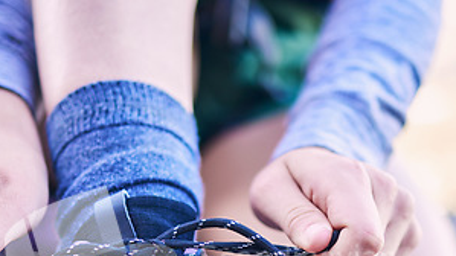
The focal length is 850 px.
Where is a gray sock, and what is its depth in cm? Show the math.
Location: (127, 147)
Edge pixels: (51, 115), (202, 182)
Span in pixels = sqrt((202 - 51)**2 + (182 - 115)**2) = 165 px
Actual span ~ 10.1 cm
Distance = focal length * actual span / span in pixels = 850 * 10.1 / 165 = 52.0 cm
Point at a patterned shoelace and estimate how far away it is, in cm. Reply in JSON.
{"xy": [139, 249], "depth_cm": 46.1}
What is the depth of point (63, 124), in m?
0.535
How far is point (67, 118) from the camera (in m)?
0.531
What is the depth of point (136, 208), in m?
0.484
